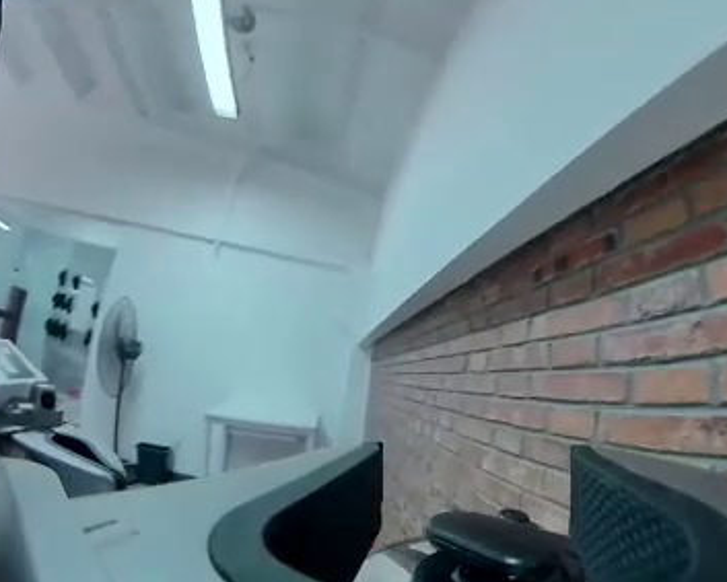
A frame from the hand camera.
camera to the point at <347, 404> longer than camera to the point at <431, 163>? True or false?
True
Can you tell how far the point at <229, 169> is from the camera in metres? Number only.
3.22
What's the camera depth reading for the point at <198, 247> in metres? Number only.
3.00
